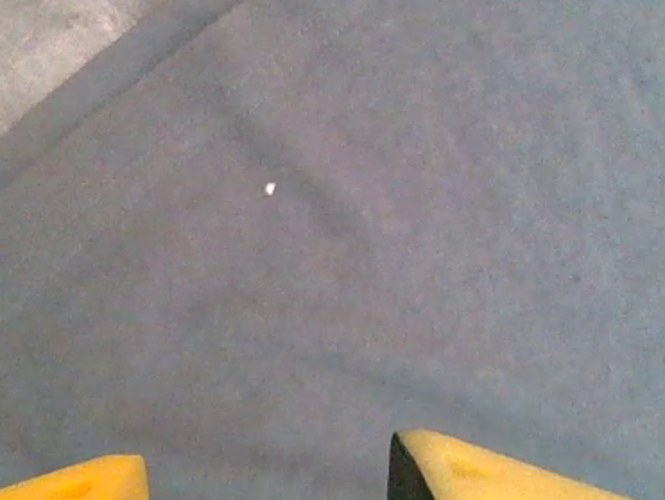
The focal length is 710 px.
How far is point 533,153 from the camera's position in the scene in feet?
0.67

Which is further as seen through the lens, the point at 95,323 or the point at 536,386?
the point at 536,386

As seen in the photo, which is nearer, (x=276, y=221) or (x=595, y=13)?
(x=276, y=221)

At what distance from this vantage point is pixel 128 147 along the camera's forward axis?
0.16m

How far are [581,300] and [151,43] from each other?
13.9cm

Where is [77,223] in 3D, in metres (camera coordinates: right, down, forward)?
(-0.057, -0.006, 0.154)

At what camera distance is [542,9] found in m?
0.21

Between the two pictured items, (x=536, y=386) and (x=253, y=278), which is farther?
(x=536, y=386)

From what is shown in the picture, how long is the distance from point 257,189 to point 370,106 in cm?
3.9

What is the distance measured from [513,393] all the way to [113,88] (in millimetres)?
132

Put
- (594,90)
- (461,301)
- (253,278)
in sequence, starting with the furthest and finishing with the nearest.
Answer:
(594,90) > (461,301) > (253,278)

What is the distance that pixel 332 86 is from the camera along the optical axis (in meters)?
0.18

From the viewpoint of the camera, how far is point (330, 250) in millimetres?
179

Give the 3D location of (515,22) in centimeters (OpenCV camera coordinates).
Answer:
(5.2, -6.5, 20.4)

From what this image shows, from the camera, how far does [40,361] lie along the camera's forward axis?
0.15 metres

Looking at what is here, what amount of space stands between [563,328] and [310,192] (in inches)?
3.33

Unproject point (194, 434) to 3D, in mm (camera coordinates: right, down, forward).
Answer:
(-32, 43, 164)

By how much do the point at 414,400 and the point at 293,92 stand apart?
0.279ft

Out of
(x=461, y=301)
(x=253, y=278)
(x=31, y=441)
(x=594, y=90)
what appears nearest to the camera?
(x=31, y=441)

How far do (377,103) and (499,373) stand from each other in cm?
8.0

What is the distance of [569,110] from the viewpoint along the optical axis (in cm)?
21.1

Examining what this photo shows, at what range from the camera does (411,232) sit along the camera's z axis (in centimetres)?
18.8

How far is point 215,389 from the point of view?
166 mm
